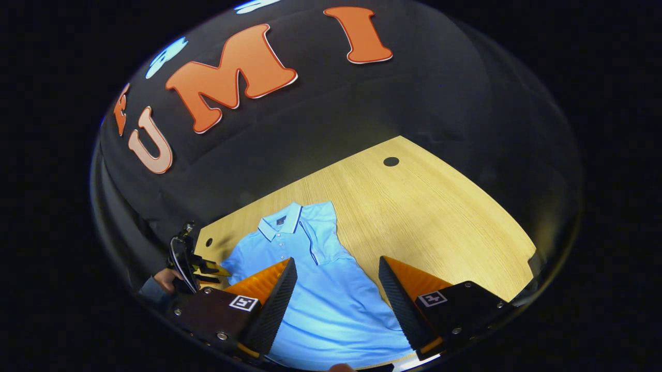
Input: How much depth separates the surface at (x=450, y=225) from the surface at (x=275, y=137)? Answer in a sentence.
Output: The difference in camera distance, the surface at (x=275, y=137) minus the surface at (x=450, y=225), is 0.183 m.
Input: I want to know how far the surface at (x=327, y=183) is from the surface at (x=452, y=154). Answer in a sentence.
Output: The surface at (x=327, y=183) and the surface at (x=452, y=154) are 0.574 m apart.
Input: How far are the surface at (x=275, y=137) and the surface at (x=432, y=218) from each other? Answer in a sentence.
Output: The real-world distance between the surface at (x=275, y=137) and the surface at (x=432, y=218) is approximately 0.496 m.
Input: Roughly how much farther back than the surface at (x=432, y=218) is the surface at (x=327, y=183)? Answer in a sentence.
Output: The extra depth of the surface at (x=327, y=183) over the surface at (x=432, y=218) is 0.227 m.
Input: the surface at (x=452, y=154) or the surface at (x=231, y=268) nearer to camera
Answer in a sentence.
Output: Of the surface at (x=452, y=154) and the surface at (x=231, y=268), the lower depth value goes to the surface at (x=231, y=268).
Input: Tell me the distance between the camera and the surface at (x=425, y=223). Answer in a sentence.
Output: The surface at (x=425, y=223) is at a depth of 0.317 m.
